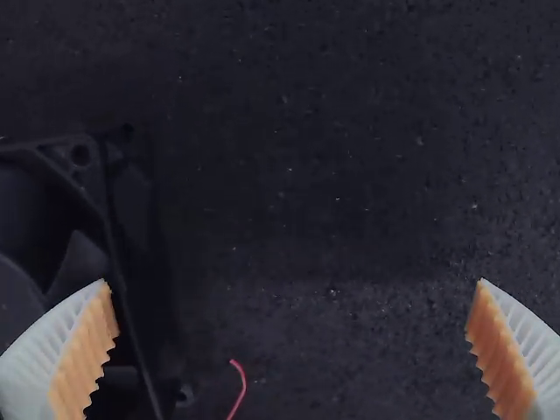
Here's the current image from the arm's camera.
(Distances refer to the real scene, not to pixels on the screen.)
### need distance point [122, 374] to point [322, 348]
around 0.059 m

### Please report the distance between the lens and point [375, 113].
around 0.118 m

### In three-dimensional space, how far apart are point [375, 113] and point [454, 403]?
around 0.101 m

### Please report the distance between the lens and point [322, 348].
around 0.139 m

### As seen in the photo, which lies farther from the camera: point [259, 36] or point [216, 310]?
point [216, 310]

### Range to point [122, 374]?
around 0.114 m

### Could you estimate how far point [454, 403] is from the camera?
around 0.146 m

